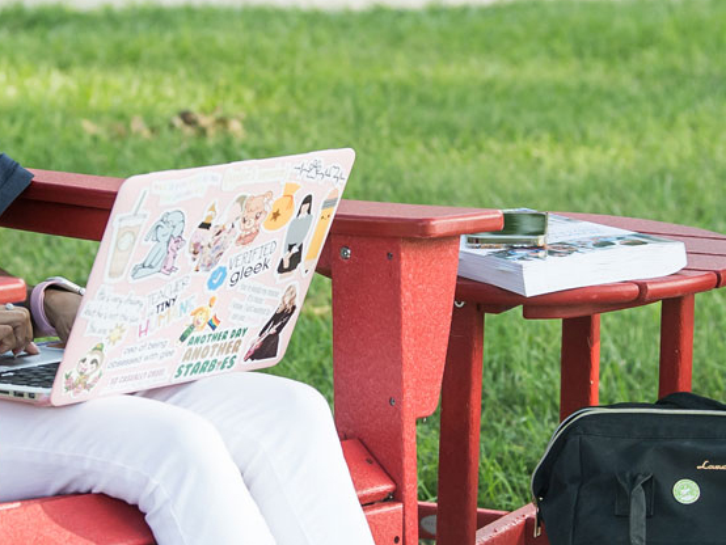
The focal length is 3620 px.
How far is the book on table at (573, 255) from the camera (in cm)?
531.7
